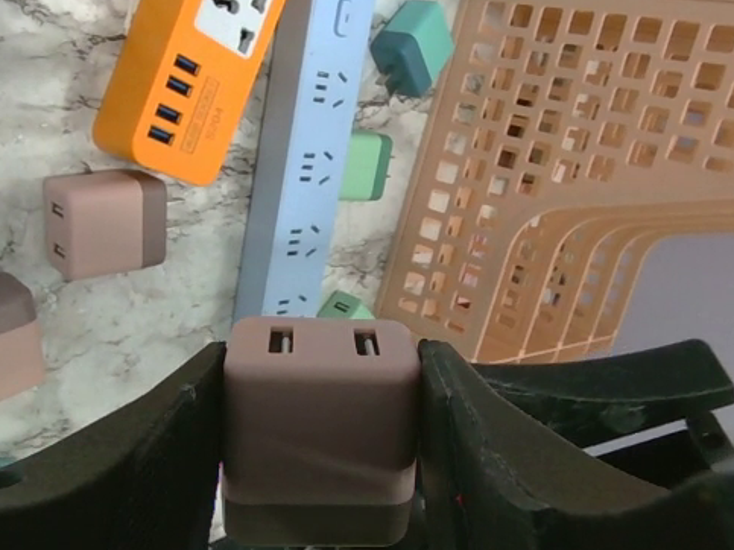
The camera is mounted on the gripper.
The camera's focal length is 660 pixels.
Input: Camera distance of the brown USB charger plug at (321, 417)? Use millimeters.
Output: 130 mm.
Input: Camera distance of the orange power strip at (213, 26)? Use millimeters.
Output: 276 mm.
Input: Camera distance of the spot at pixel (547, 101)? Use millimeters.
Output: 420 mm.
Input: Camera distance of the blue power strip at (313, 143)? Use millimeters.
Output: 349 mm.
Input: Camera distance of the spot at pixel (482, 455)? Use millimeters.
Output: 83 mm.
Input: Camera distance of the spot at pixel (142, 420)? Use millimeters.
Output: 95 mm.
